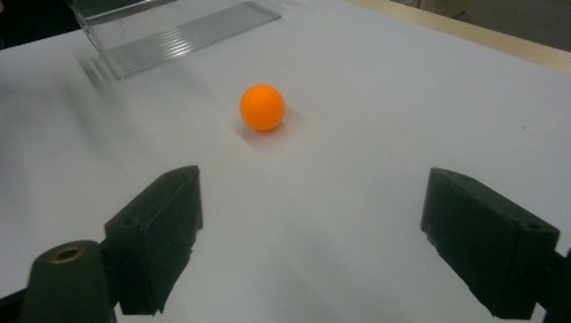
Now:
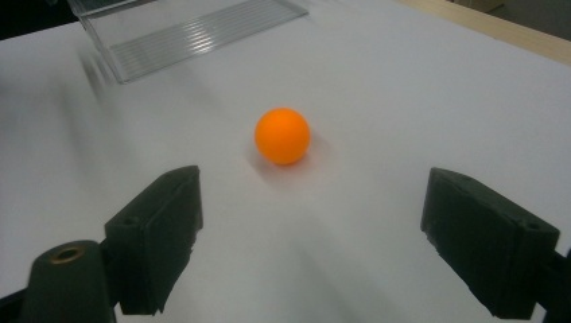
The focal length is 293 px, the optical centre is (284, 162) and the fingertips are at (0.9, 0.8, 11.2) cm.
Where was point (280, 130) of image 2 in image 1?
[260, 100]
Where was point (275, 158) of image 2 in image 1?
[256, 125]
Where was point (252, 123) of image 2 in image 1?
[237, 98]
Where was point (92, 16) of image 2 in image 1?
[95, 21]
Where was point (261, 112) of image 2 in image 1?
[245, 88]
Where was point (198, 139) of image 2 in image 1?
[191, 118]
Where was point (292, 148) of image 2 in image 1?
[270, 116]
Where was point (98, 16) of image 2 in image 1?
[100, 23]
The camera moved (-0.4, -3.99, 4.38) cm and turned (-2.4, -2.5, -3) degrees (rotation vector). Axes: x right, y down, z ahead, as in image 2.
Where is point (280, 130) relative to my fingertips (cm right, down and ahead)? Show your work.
Match in image 1: (260, 100)
Lens distortion: small
Without the rotation = (260, 100) rotated by (2.4, 2.5, 3) degrees = (276, 86)
Disparity in y = 86 - 130 = -44 px
Pixels from centre = 86 - 162 = -76 px
Depth = (focal length * move down - pixels from centre * move ahead) / disparity = (293 * (-3.99) - (-76) * 4.38) / (-44) = (-1169.07 - (-332.88)) / (-44) = -836.19 / (-44) = 19.0 cm
Right of the camera = (x - centre x) * depth / focal length = (280 - 284) * 19.0 / 293 = -0.3 cm
Down from the camera = (y - centre y) * depth / focal length = (130 - 162) * 19.0 / 293 = -2.1 cm
From the fingertips = (right, down, depth) - fingertips = (-0.3, -2.1, 19.0) - (0.9, 0.8, 11.2) = (-1.2, -2.9, 7.8) cm
Would the fingertips close on that exact spot? no
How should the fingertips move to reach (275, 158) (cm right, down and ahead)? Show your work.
Match in image 1: (256, 125)
Lens distortion: small
Without the rotation = (256, 125) rotated by (2.4, 2.5, 3) degrees = (271, 112)
Disparity in y = 112 - 158 = -46 px
Pixels from centre = 112 - 162 = -50 px
Depth = (focal length * move down - pixels from centre * move ahead) / disparity = (293 * (-3.99) - (-50) * 4.38) / (-46) = (-1169.07 - (-219)) / (-46) = -950.07 / (-46) = 20.7 cm
Right of the camera = (x - centre x) * depth / focal length = (275 - 284) * 20.7 / 293 = -0.6 cm
Down from the camera = (y - centre y) * depth / focal length = (158 - 162) * 20.7 / 293 = -0.3 cm
From the fingertips = (right, down, depth) - fingertips = (-0.6, -0.3, 20.7) - (0.9, 0.8, 11.2) = (-1.5, -1.1, 9.5) cm
Would the fingertips close on that exact spot? no
